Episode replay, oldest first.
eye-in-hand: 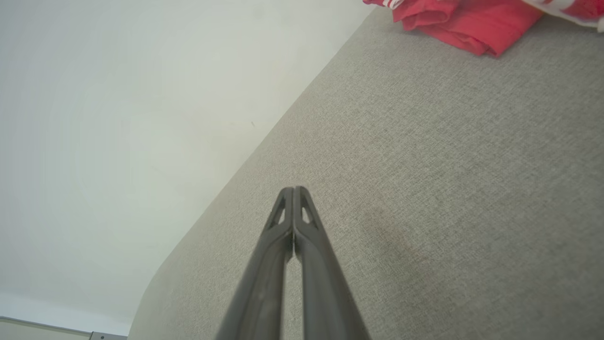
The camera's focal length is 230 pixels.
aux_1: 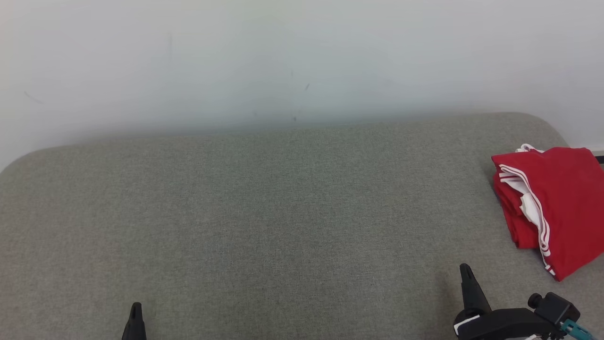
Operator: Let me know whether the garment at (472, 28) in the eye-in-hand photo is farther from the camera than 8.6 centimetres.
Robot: yes
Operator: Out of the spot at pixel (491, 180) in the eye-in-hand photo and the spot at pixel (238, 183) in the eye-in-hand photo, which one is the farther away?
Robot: The spot at pixel (238, 183) in the eye-in-hand photo.
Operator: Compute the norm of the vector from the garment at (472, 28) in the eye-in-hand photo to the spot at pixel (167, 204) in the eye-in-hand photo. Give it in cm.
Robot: Around 78.6 centimetres, point to point.
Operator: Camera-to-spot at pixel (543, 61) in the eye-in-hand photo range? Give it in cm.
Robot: 13.4 centimetres from the camera.
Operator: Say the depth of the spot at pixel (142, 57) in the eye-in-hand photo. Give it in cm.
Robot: The spot at pixel (142, 57) in the eye-in-hand photo sits about 50.4 centimetres away.
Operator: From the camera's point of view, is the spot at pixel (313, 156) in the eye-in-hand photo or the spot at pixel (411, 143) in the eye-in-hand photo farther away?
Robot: I'd go with the spot at pixel (313, 156) in the eye-in-hand photo.
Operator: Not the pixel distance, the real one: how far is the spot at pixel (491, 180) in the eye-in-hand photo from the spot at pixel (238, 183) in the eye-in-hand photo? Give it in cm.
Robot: It's about 37.2 centimetres.
